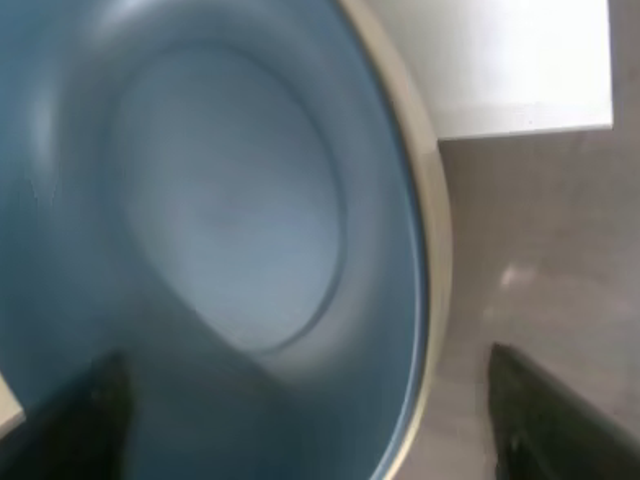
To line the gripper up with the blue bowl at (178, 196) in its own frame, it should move 49mm to the left and 24mm down.
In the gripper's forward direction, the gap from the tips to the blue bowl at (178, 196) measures 123mm.
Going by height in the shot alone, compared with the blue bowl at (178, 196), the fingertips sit lower.
